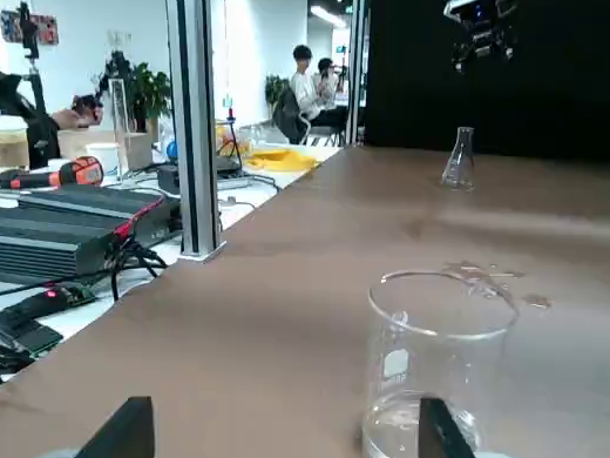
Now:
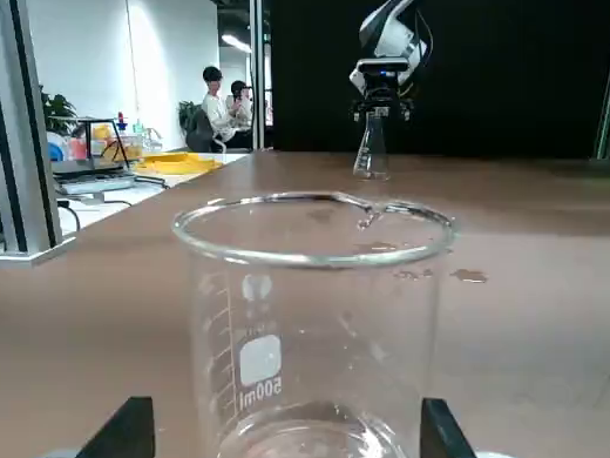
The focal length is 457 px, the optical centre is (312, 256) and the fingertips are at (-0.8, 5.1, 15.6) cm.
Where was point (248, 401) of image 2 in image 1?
[386, 385]
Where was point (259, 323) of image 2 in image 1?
[398, 341]
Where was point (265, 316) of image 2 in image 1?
[401, 338]
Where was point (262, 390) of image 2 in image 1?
[394, 380]
